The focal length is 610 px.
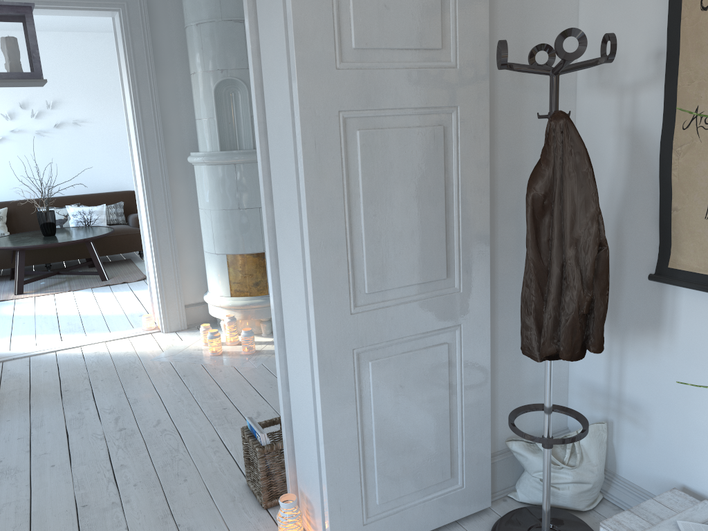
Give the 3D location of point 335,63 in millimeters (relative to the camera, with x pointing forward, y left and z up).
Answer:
(1712, 51, 594)

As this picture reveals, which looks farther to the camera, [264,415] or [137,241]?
[137,241]

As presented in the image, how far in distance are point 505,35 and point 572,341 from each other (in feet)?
3.43

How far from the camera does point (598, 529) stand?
219 centimetres

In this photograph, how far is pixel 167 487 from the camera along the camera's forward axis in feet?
8.55

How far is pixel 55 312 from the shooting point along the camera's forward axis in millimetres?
5496

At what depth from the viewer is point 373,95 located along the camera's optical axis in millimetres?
1784

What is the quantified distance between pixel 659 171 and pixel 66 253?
6680 millimetres

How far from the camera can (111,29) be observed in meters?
7.56

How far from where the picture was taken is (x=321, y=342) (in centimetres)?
185

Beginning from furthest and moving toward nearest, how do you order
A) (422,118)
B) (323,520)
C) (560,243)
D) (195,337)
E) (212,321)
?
(212,321) > (195,337) > (323,520) > (422,118) > (560,243)

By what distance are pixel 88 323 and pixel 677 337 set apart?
449 cm

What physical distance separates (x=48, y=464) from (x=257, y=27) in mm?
2206

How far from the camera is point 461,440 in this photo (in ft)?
7.19

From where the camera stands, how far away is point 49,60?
24.6ft

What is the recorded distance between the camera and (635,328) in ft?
7.17

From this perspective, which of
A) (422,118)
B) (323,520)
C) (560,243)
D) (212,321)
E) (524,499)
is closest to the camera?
(560,243)

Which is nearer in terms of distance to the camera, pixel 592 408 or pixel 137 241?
pixel 592 408

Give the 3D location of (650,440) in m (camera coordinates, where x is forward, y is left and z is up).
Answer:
(2.20, -1.07, -0.59)

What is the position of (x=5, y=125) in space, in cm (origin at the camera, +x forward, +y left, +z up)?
(742, 421, 183)

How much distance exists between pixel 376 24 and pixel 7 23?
1732 mm

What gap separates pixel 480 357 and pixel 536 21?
1.18 m

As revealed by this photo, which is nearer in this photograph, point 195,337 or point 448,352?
point 448,352
